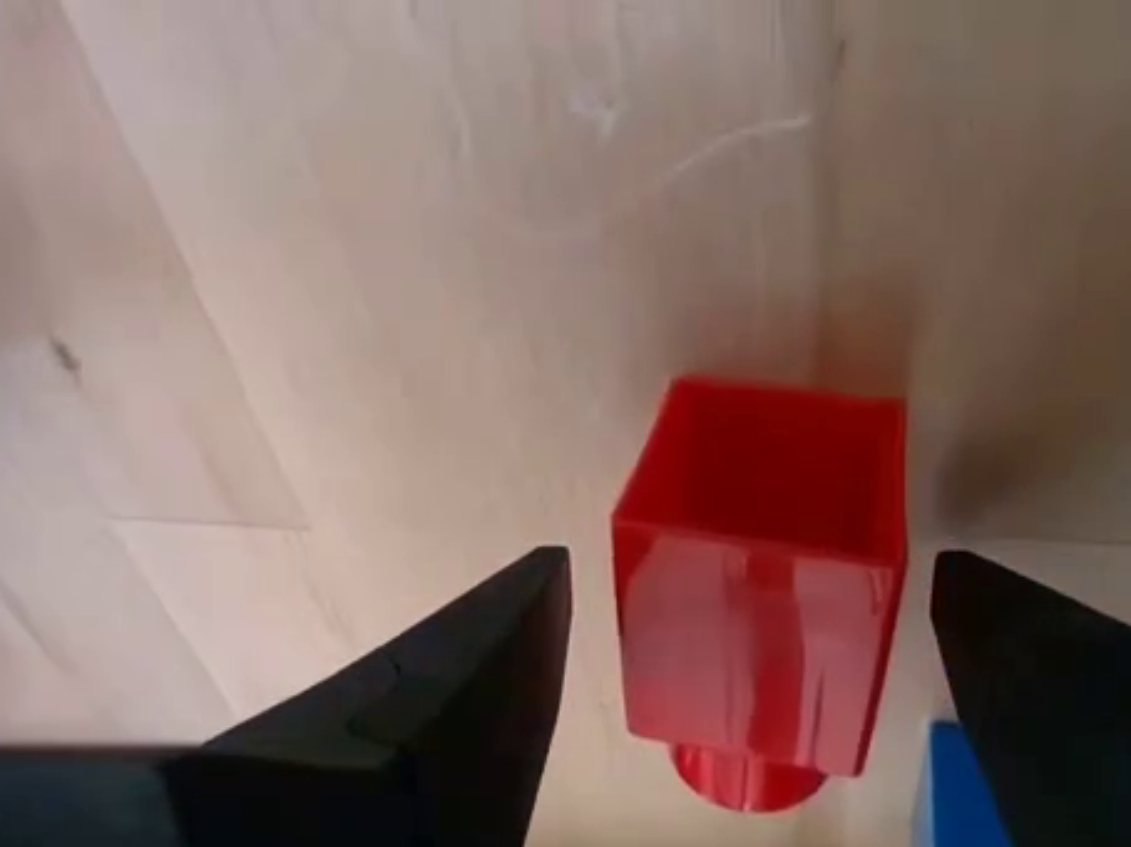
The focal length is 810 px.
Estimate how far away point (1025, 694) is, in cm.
8.2
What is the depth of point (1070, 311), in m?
0.09
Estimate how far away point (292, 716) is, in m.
0.06
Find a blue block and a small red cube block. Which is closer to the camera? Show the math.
Blue block: pixel (958, 801), depth ~ 12.5 cm
Small red cube block: pixel (759, 577), depth ~ 8.3 cm
Depths: 8.3 < 12.5
Answer: small red cube block
